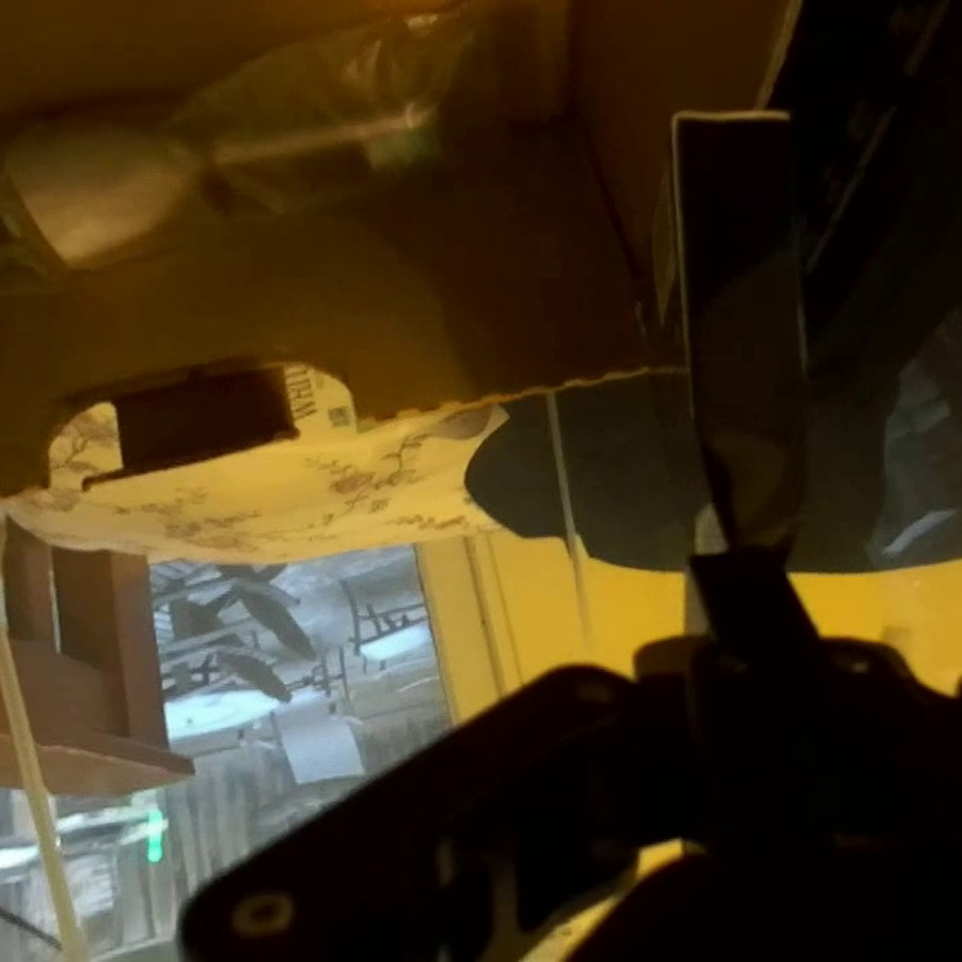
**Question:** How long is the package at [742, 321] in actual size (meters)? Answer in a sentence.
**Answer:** Tip to tip, the package at [742, 321] measures about 0.073 m.

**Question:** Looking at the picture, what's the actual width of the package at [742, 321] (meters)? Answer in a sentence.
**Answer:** To fit around the package at [742, 321], the fingers should spread 0.020 m.

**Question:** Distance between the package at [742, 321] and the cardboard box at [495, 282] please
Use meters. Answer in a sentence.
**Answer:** The direct distance between the package at [742, 321] and the cardboard box at [495, 282] works out to 0.158 m.

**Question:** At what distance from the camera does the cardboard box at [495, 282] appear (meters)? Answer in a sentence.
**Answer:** Judging by eye, the cardboard box at [495, 282] is 0.309 m from the camera.

